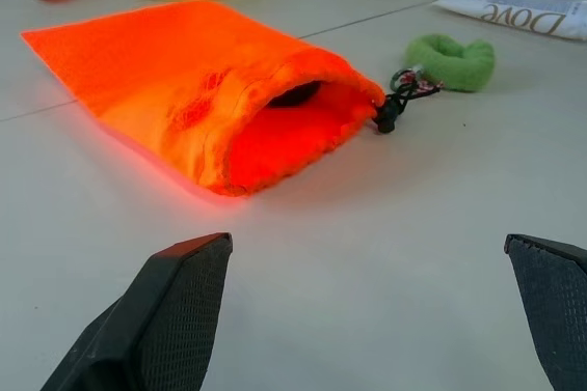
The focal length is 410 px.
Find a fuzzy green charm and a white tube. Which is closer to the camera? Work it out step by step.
Fuzzy green charm: pixel (462, 67), depth ≈ 28.2 cm
White tube: pixel (574, 20), depth ≈ 36.7 cm
Comparison: 28.2 < 36.7
Closer: fuzzy green charm
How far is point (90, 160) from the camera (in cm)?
22.3
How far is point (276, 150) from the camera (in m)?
0.22
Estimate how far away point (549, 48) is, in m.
0.36
